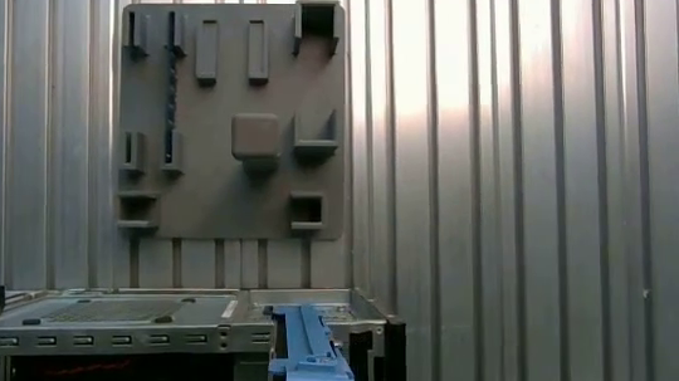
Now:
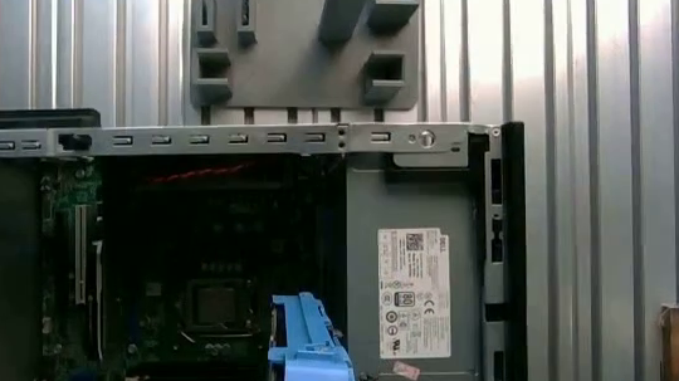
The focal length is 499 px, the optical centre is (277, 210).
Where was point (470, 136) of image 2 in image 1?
[354, 335]
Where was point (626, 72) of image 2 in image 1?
[554, 200]
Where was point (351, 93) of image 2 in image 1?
[278, 226]
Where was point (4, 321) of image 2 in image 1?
out of view
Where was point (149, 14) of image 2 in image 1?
[78, 144]
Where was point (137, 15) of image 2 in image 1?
[67, 145]
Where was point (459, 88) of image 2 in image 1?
[386, 215]
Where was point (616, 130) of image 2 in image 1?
[544, 258]
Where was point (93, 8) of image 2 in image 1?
[24, 137]
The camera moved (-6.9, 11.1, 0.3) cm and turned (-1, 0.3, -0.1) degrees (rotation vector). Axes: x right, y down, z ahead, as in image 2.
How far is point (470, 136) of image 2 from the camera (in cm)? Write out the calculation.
Same point in image 1: (354, 335)
Lens distortion: small
With the camera's turn undone = (354, 335) rotated by (1, -0.3, 0.1) degrees = (351, 326)
Parallax in y = 326 - 136 = 190 px
Pixels from centre = 326 - 210 = 116 px
Depth = (focal length * move down - pixels from centre * move ahead) / parallax = (499 * 11.1 - 116 * 0.3) / 190 = (5538.9 - 34.8) / 190 = 5504.1 / 190 = 29.0 cm
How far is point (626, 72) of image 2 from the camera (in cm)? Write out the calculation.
Same point in image 1: (554, 200)
Lens distortion: small
With the camera's turn undone = (554, 200) rotated by (1, -0.3, 0.1) degrees = (551, 192)
Parallax in y = 192 - 72 = 120 px
Pixels from centre = 192 - 210 = -18 px
Depth = (focal length * move down - pixels from centre * move ahead) / parallax = (499 * 11.1 - (-18) * 0.3) / 120 = (5538.9 - (-5.4)) / 120 = 5544.3 / 120 = 46.2 cm
